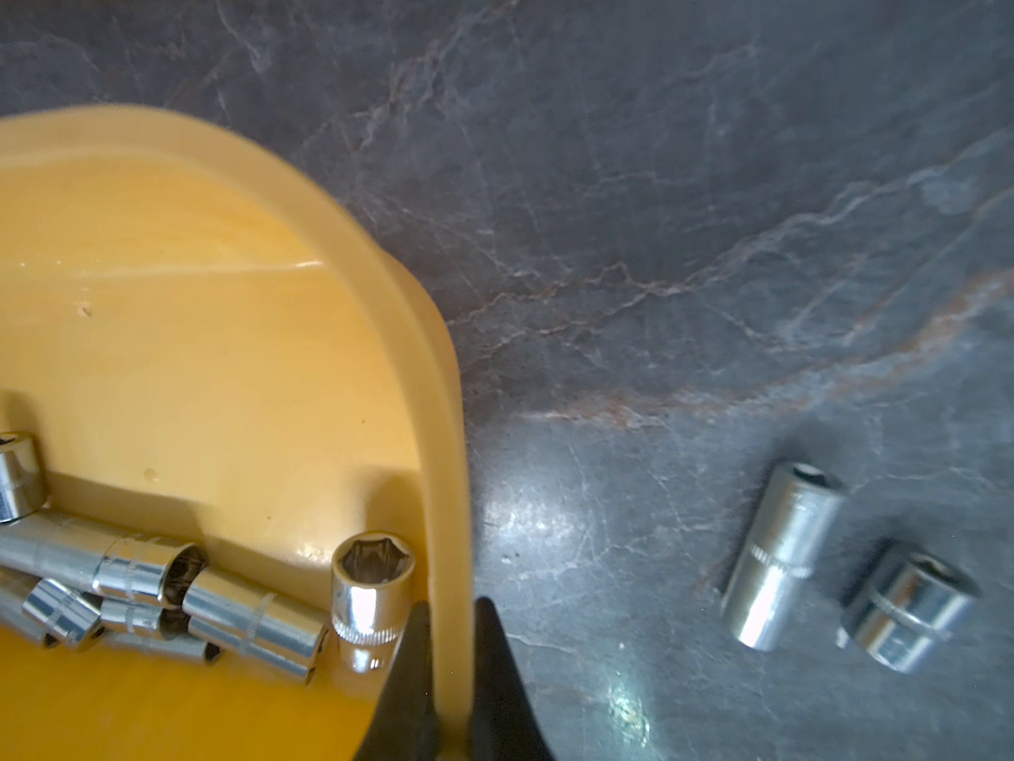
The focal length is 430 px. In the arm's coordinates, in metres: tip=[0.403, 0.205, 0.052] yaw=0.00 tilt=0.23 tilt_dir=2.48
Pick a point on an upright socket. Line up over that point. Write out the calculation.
Upright socket: at (372, 597)
Spot straight below the gripper: (478, 504)
Offset right in the picture ≈ -0.024 m
Offset up in the picture ≈ -0.011 m
Picture right, in the arm's axes = (cos(yaw), sin(yaw)) = (cos(0.00), sin(0.00)) = (1.000, 0.000)
Picture up, in the arm's axes = (-sin(yaw), cos(yaw)) = (0.000, 1.000)
Move = offset right · picture right + offset up · picture up = -0.024 · (1.000, 0.000) + (-0.011) · (0.000, 1.000) = (-0.024, -0.011) m
Goal = tip + move = (0.403, 0.205) + (-0.024, -0.011) = (0.379, 0.194) m
Length of the move = √((-0.024)² + (-0.011)²) = 0.026 m
Lined up before the move (within 0.02 m)? 0.026 ≥ 0.02, so no
